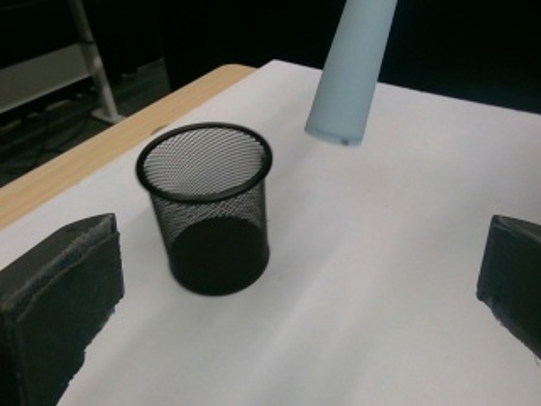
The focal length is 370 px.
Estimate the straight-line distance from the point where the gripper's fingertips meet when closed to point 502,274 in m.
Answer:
0.055

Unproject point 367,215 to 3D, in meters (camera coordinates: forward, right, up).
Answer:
(0.344, 0.091, -0.012)

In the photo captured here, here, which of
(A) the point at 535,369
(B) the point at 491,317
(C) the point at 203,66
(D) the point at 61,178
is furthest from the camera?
(C) the point at 203,66

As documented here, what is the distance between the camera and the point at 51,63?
62.16 inches

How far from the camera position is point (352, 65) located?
17.6 cm

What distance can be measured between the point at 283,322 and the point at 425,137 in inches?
11.77

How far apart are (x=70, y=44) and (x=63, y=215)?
161.7 centimetres

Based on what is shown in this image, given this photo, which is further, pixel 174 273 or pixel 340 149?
pixel 340 149

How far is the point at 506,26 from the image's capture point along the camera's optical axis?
1.982 ft

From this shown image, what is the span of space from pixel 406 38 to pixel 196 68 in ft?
3.355

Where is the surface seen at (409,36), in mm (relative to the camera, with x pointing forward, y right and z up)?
(700, 267, 318)

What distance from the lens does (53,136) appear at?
1.768 metres

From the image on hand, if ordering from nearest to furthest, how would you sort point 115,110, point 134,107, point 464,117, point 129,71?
point 464,117 → point 115,110 → point 134,107 → point 129,71

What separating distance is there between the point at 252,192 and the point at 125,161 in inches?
9.51

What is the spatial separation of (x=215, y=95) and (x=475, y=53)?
1.531ft

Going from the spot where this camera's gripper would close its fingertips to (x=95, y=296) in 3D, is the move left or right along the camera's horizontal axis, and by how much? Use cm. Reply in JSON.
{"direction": "left", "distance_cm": 4.3}

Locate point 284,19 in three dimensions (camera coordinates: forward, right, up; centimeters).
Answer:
(101.5, 4.0, 50.9)

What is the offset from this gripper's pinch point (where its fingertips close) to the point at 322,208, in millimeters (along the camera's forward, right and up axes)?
(237, 41, 2)

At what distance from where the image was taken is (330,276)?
291 millimetres

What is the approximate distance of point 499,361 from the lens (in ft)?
0.791

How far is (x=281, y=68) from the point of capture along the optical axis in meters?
0.600

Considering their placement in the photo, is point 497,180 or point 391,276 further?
point 497,180

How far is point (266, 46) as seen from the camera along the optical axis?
1.131 metres

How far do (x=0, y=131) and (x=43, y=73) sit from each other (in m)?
0.470

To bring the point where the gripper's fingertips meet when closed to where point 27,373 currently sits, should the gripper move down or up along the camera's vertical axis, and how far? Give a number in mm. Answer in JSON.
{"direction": "down", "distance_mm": 18}

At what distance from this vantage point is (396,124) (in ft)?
1.525

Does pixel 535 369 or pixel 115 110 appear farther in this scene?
pixel 115 110
